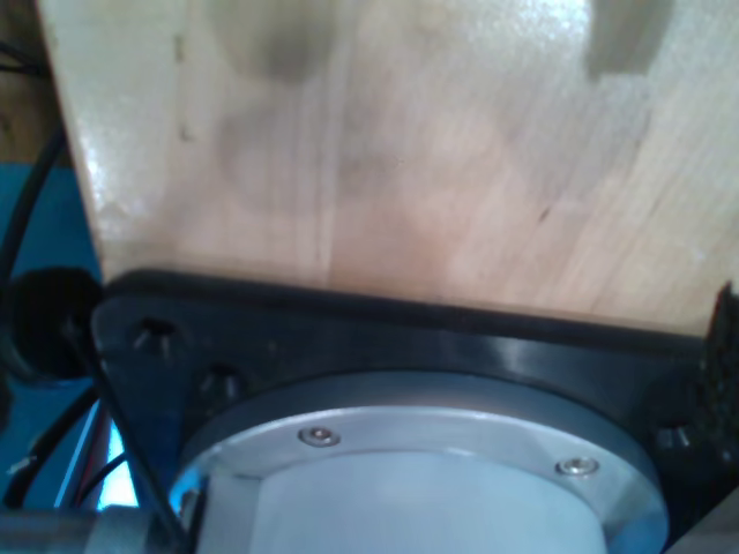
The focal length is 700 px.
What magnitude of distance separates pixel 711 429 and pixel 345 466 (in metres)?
0.069

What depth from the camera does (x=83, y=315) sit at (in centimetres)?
14.5

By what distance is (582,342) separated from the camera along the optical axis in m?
0.134

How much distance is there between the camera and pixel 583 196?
11.4cm

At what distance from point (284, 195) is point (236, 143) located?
0.040 feet

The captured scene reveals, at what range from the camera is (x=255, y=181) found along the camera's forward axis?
0.379 feet

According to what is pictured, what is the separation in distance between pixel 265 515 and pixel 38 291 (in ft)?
0.210

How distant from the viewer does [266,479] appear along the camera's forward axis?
0.491ft

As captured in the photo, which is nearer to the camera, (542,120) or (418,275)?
(542,120)

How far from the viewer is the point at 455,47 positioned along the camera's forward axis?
96mm

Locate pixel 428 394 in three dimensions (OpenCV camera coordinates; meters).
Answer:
(0.012, 0.021, 0.133)

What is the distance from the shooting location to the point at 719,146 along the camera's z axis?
0.105 metres

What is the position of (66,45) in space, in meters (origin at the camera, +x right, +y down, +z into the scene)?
(-0.042, -0.033, 0.100)

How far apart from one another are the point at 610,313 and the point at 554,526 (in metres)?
0.044

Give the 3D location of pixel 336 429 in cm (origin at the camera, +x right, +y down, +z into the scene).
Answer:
(-0.6, 3.0, 14.0)

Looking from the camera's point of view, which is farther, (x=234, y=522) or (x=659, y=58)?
(x=234, y=522)

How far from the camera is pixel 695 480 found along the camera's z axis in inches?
6.47

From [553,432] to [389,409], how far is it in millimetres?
32

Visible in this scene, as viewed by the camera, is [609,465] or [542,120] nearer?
[542,120]

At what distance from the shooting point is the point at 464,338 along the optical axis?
0.133m

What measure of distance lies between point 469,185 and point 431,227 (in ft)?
0.037
